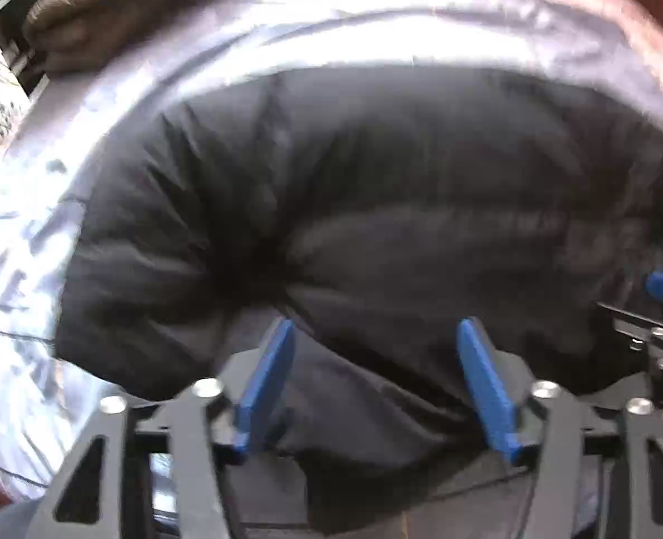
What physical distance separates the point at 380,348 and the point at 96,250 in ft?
0.605

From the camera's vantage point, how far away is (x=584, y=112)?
170 mm

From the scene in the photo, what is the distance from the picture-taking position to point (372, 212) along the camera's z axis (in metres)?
0.194

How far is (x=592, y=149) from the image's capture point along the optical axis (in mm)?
174

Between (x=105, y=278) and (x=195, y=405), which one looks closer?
(x=195, y=405)

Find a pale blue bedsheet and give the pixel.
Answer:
(30, 238)

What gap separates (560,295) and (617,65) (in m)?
0.772

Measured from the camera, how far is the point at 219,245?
0.668 feet

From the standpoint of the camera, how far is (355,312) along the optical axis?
19.1cm

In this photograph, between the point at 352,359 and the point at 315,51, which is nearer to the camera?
the point at 352,359

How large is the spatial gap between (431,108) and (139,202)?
186 millimetres

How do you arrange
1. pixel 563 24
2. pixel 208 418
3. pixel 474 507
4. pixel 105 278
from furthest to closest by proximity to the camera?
1. pixel 563 24
2. pixel 474 507
3. pixel 105 278
4. pixel 208 418

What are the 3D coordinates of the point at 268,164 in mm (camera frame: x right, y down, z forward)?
(-38, -60, 191)

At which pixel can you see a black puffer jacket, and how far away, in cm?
(375,216), 19.3 cm

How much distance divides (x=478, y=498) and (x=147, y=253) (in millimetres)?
326

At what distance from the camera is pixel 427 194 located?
18.9 cm

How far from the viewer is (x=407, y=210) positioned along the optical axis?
0.629 ft

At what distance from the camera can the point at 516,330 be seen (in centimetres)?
18.5

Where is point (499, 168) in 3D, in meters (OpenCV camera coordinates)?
(0.100, -0.060, 0.180)
